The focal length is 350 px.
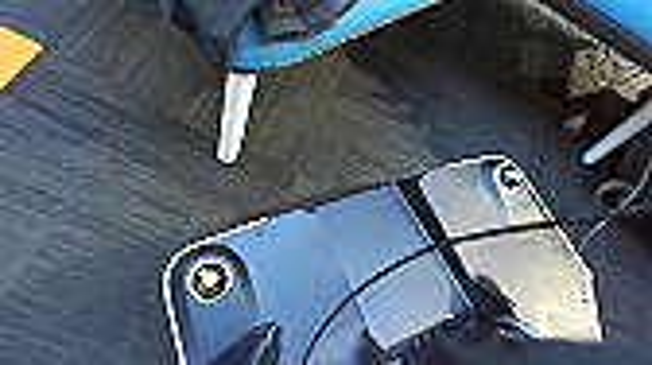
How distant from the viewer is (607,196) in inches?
43.74

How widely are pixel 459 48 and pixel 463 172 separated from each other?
74.2 cm

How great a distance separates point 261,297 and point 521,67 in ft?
4.196

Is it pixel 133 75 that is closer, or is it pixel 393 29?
pixel 133 75

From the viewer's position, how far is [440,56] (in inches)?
45.18

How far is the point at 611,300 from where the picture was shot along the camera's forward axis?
103.9cm

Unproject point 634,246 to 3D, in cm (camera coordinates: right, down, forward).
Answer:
(103.2, 17.9, 113.8)

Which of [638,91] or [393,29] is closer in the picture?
[393,29]

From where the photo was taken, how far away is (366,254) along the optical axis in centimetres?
57.0

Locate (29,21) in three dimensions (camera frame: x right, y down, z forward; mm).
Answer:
(-656, -384, 775)

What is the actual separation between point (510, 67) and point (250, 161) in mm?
1011

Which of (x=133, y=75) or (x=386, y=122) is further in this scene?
(x=386, y=122)

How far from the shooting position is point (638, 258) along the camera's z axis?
112.7 centimetres

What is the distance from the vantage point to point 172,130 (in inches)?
31.09

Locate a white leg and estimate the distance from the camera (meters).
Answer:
(234, 110), 0.671 meters

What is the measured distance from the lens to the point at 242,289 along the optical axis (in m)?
0.460

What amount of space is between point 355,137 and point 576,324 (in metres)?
0.615

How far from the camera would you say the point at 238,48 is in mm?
426
